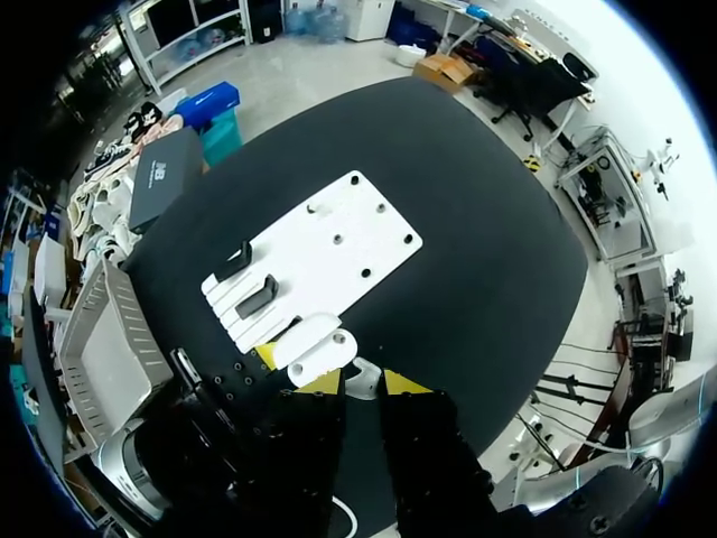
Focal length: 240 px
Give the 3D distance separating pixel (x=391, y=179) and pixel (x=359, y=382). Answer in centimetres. Somewhere around 33.0 centimetres.
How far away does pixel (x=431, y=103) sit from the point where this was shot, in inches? I'd say 16.3 inches.
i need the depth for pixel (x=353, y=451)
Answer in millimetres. Around 283 millimetres.
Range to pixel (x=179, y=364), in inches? Roughly 5.1 inches.
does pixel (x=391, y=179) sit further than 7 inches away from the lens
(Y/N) Y
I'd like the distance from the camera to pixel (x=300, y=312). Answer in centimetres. Maybe 29.9 centimetres.
